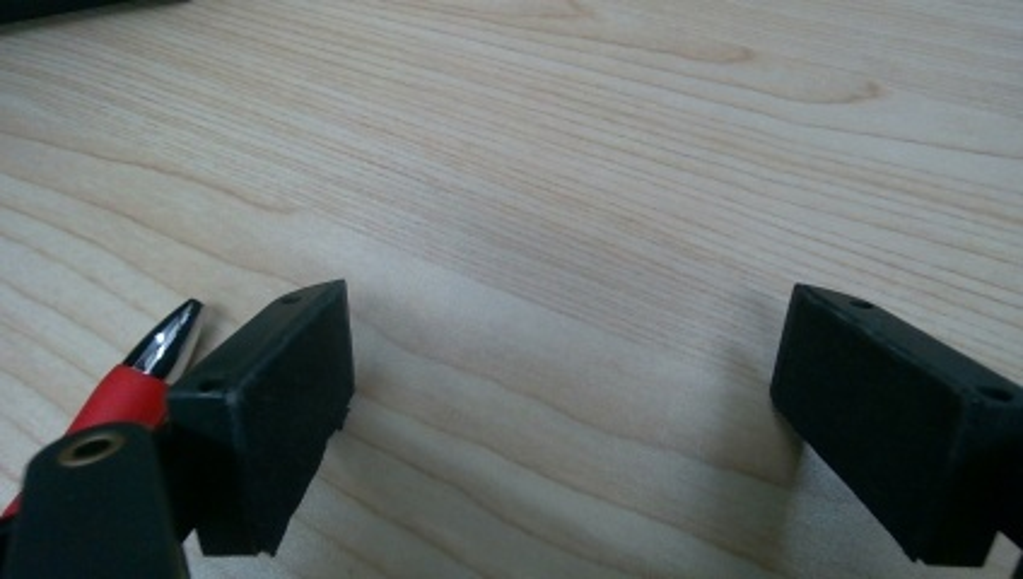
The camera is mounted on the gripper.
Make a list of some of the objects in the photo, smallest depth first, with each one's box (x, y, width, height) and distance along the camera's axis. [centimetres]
- black plastic object: [2, 422, 186, 157], 4.7 cm
- black plastic object: [164, 280, 188, 275], 6.0 cm
- black plastic object: [772, 285, 251, 282], 6.5 cm
- red pen: [68, 299, 135, 135], 9.0 cm

